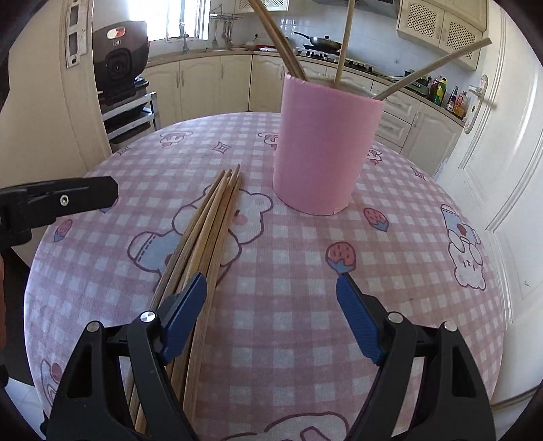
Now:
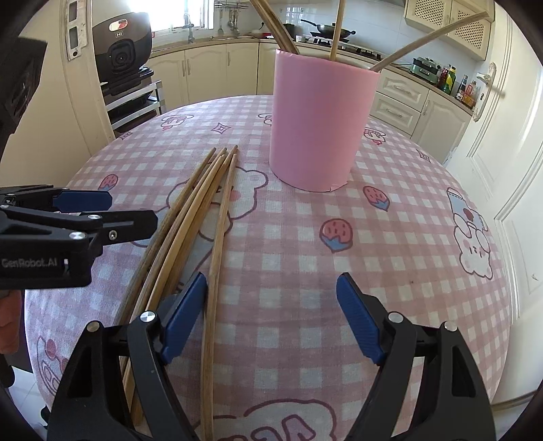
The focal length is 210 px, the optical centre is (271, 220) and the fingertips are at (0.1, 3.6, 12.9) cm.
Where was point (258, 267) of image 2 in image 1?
[270, 292]
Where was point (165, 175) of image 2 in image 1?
[168, 196]
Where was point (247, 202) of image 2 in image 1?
[255, 227]
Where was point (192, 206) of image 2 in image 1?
[203, 232]
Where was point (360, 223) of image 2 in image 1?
[362, 245]
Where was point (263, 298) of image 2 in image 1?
[277, 322]
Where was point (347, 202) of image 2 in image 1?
[349, 225]
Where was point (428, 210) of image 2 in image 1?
[424, 229]
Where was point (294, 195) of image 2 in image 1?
[299, 219]
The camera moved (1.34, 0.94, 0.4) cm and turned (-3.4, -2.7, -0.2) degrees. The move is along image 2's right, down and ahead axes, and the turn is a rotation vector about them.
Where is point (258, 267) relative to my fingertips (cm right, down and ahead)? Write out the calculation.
In image 1: (270, 292)
Lens distortion: small
With the camera's turn undone = (270, 292) rotated by (3.4, 2.7, 0.2) degrees = (280, 278)
Shift in x = 280 - 258 = 22 px
Pixels from centre = 280 - 271 = 9 px
Depth = (focal length × move right - pixels from centre × move ahead) / shift = (210 × 1.34 - 9 × 0.4) / 22 = (281.4 - 3.6) / 22 = 277.8 / 22 = 12.6 cm
Right of the camera = (x - centre x) × depth / focal length = (258 - 271) × 12.6 / 210 = -0.8 cm
Down from the camera = (y - centre y) × depth / focal length = (267 - 220) × 12.6 / 210 = 2.8 cm
Offset = (right, down, depth) - fingertips = (-0.8, 2.8, 12.6) - (0.1, 3.6, 12.9) = (-0.9, -0.8, -0.3) cm
If I closed now, would that point be between the fingertips? yes
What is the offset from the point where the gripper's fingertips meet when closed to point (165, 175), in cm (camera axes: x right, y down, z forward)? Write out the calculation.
In image 1: (168, 196)
Lens distortion: too large to triangulate
Estimated depth ≈ 18.1 cm
Right of the camera ≈ -10.2 cm
Down from the camera ≈ -4.4 cm
Offset = (right, down, depth) - fingertips = (-10.2, -4.4, 18.1) - (0.1, 3.6, 12.9) = (-10.3, -8.0, 5.2) cm
If I closed now, would that point be between the fingertips? no
